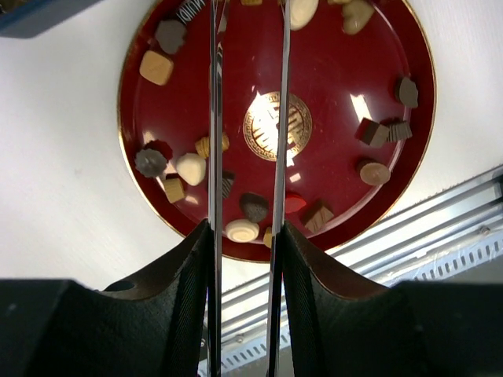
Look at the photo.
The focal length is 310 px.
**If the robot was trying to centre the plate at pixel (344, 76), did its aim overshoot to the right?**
no

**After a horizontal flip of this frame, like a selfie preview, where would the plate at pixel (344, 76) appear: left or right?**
left

